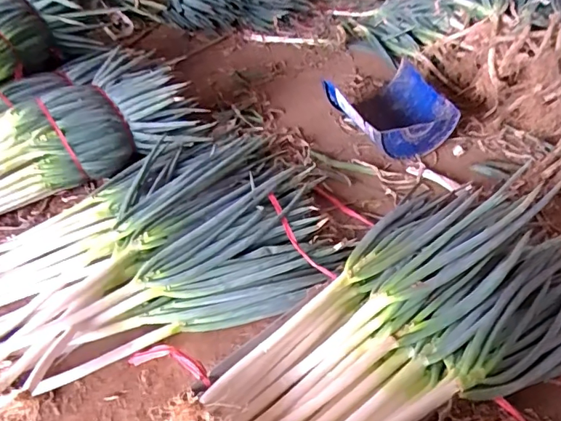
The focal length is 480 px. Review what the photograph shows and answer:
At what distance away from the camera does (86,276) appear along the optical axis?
1.139m

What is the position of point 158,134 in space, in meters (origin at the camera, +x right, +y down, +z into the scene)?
(-0.376, -0.235, 1.479)

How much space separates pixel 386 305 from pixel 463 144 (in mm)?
882

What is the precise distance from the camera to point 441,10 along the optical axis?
2243 millimetres

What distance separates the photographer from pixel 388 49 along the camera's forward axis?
222.3 centimetres

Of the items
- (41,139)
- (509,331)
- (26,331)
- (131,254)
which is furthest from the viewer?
(41,139)

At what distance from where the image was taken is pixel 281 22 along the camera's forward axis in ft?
8.597

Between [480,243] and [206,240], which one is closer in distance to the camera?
[480,243]

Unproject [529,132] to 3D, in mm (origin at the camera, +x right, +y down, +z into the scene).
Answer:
(833, -260, 1584)

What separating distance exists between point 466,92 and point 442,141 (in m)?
0.340

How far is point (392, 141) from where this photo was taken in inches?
56.06

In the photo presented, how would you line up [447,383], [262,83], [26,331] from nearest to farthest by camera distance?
[447,383] → [26,331] → [262,83]

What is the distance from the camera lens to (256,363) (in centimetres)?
83.7

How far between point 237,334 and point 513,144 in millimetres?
1127

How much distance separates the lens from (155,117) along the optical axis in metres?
1.477

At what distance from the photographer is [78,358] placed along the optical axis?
3.327 feet

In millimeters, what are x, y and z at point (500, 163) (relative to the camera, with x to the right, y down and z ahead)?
(702, -148, 1513)

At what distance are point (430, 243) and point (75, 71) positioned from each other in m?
1.503

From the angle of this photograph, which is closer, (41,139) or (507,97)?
(41,139)

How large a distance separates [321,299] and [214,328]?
0.277 metres

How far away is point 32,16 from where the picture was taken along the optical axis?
5.329 feet

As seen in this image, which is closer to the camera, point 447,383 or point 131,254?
point 447,383

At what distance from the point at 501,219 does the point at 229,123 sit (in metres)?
0.989
